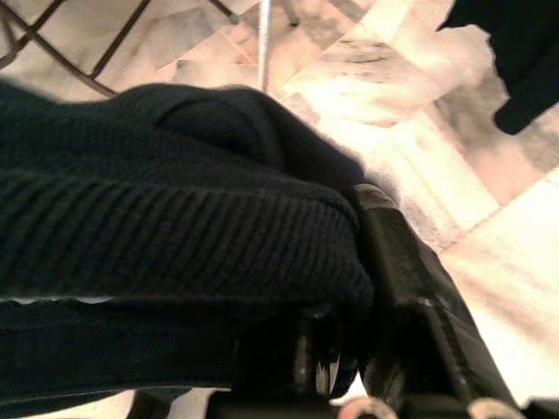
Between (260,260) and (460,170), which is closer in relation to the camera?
(260,260)

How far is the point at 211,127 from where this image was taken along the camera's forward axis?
0.064 meters

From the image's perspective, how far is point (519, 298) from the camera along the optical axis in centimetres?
68.7

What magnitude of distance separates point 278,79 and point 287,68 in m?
0.047

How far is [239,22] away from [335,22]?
11.16 inches

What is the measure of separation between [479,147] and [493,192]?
114 mm

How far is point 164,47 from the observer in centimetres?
102.5

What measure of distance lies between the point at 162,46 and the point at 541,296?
3.683 ft

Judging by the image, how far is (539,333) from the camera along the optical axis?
66.1 cm

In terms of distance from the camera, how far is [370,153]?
32.71 inches

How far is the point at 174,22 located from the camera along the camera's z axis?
3.509ft

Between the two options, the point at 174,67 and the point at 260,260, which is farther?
the point at 174,67

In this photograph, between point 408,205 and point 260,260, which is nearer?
point 260,260

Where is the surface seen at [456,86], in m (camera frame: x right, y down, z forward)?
(0.448, -0.301, 0.890)

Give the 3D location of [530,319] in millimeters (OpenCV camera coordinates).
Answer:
(481, 217, 672)

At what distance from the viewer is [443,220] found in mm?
756

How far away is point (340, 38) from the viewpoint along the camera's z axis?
3.231 ft
